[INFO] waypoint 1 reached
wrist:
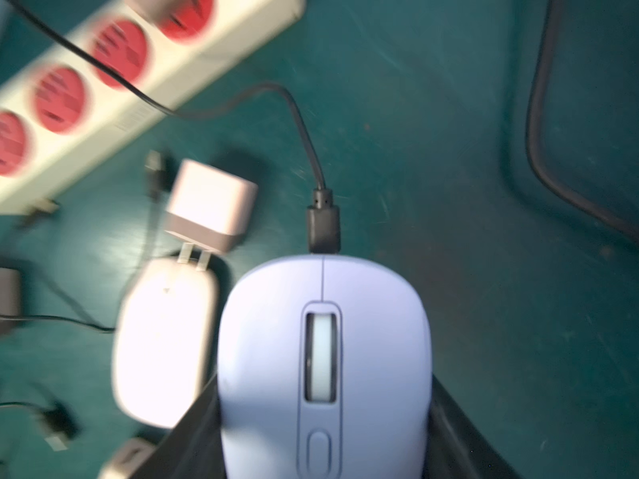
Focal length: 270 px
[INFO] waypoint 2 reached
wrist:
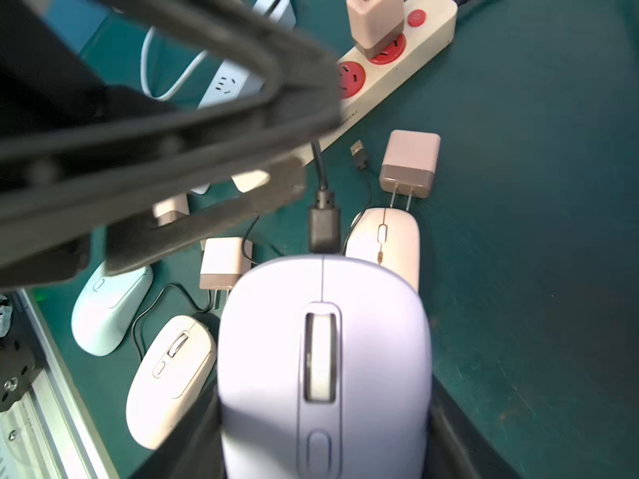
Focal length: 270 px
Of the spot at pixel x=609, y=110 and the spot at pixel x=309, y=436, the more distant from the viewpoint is the spot at pixel x=609, y=110.
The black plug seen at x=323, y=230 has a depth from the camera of 9.2 centimeters.
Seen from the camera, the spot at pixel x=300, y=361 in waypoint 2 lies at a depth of 6.9 centimeters.
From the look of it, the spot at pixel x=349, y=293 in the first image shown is 7.6 centimeters from the camera.
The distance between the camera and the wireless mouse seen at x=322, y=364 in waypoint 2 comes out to 6.8 centimeters.
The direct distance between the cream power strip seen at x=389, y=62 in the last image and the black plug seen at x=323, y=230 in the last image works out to 21.2 centimeters.
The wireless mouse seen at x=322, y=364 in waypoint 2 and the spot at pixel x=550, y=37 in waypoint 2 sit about 32.5 centimeters from each other.
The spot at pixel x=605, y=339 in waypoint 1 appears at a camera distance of 18.2 centimeters.
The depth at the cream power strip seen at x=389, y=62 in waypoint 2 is 23.5 centimeters.
